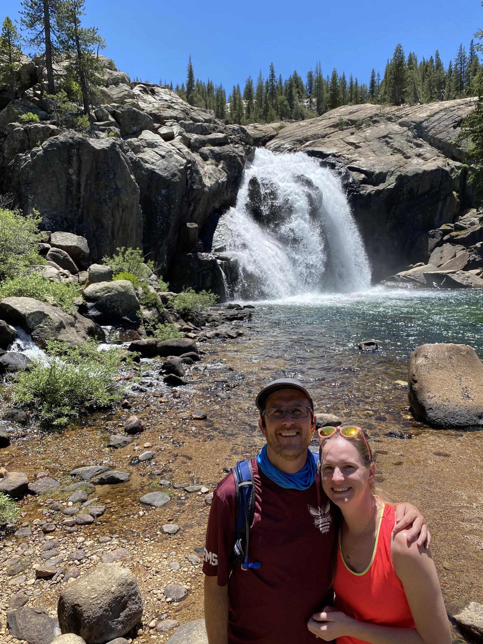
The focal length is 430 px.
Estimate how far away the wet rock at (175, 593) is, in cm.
404.3
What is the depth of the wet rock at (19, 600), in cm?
383.0
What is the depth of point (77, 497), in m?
5.680
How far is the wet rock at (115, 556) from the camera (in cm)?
452.3
